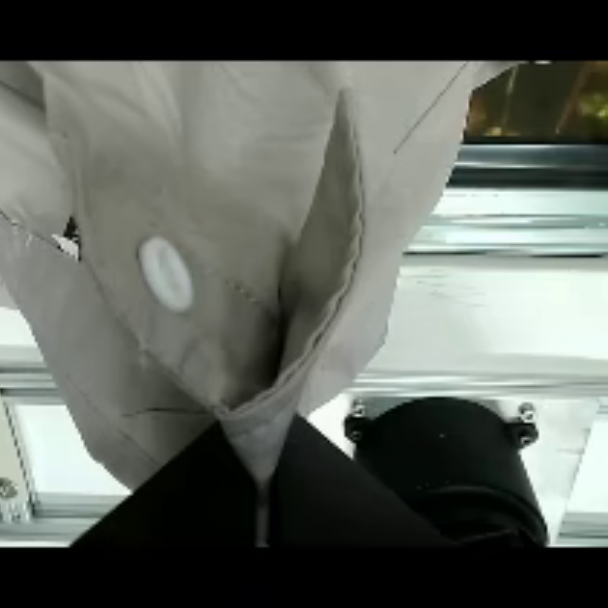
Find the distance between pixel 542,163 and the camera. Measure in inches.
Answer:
13.7 in
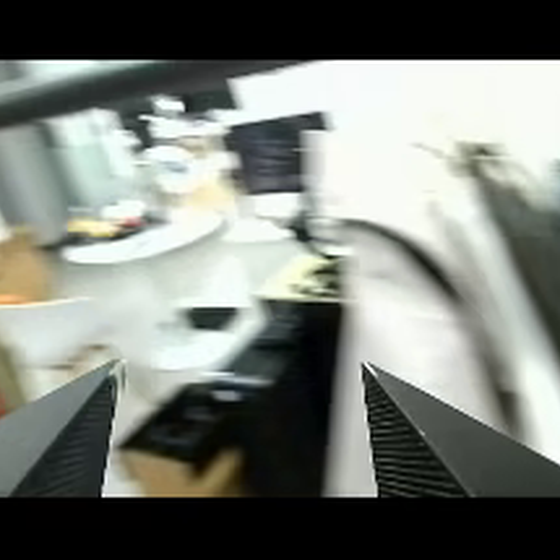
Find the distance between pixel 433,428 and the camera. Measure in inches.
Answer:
4.3 in
